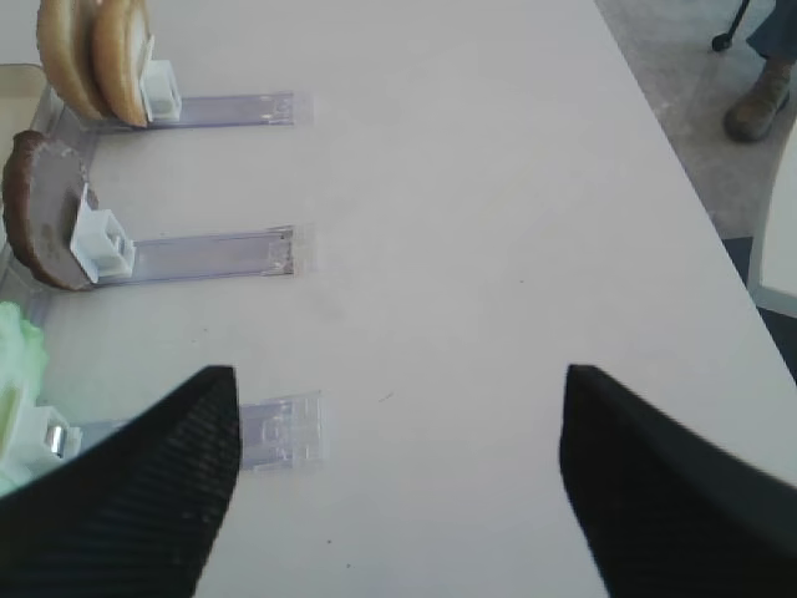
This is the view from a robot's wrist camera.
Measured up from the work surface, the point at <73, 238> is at 4.4 cm.
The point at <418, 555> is 0.0 cm above the work surface.
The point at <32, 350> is 3.9 cm above the work surface.
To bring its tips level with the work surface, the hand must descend 19.9 cm.
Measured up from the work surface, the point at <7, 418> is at 4.5 cm.
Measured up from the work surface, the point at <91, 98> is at 4.7 cm.
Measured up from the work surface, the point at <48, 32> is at 8.9 cm.
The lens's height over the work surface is 31.2 cm.
